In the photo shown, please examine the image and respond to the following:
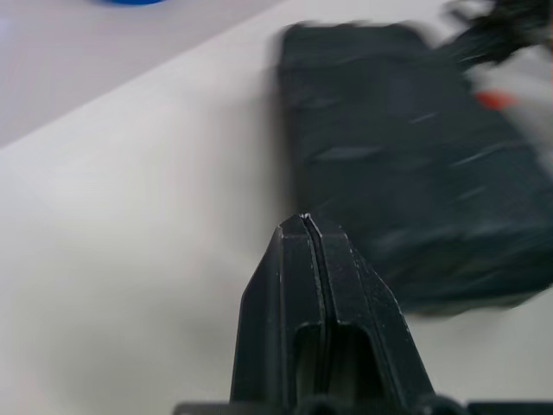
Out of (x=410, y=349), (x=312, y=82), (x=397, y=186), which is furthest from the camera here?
(x=312, y=82)

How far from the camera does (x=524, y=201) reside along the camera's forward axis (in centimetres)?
14.6

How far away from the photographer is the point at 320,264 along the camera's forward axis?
0.228 ft

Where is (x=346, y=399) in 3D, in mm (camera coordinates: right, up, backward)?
(13, -36, -63)

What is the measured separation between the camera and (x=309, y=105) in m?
0.193

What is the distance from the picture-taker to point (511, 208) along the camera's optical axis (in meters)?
0.143

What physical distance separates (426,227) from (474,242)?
2.1 cm

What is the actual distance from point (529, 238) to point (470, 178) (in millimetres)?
33

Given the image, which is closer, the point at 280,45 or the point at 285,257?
the point at 285,257

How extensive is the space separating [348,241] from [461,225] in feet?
0.273

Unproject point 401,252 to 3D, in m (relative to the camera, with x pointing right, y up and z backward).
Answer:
(0.048, -0.018, -0.132)

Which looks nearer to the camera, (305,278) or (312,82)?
(305,278)

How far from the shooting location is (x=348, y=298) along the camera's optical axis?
6.3 cm

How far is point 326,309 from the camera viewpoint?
61mm

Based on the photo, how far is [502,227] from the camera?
0.448 feet

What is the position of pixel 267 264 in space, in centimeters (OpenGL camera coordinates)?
(-0.2, -1.2, -7.3)

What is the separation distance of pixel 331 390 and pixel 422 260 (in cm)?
8.7

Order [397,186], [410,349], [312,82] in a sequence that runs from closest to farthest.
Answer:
[410,349]
[397,186]
[312,82]

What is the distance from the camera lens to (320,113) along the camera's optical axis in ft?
0.610

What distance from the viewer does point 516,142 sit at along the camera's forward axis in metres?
0.171

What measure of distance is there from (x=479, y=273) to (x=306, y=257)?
0.108 meters
